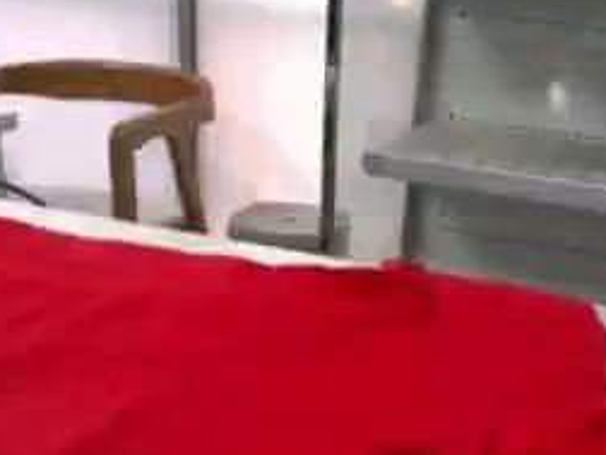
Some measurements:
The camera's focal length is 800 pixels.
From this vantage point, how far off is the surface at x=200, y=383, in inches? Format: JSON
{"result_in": 16.7}

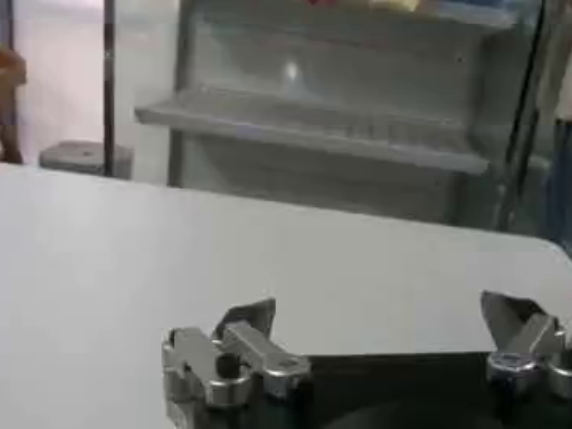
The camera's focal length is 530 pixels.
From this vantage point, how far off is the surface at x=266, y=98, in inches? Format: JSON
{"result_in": 64.2}

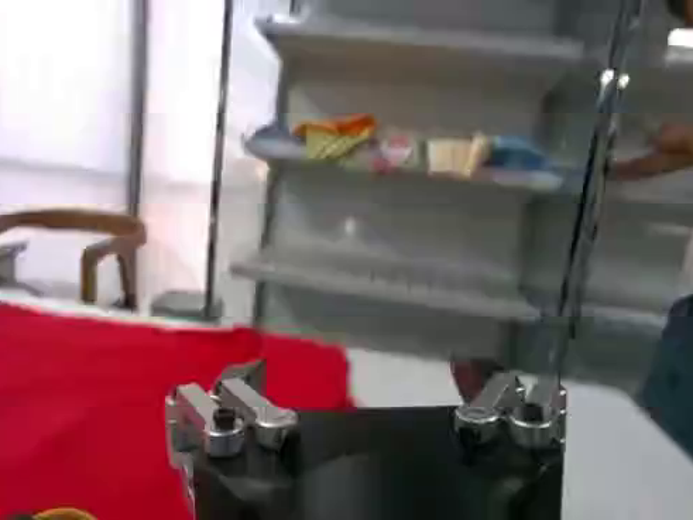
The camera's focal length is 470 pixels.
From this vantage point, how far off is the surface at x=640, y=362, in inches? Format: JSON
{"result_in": 47.5}

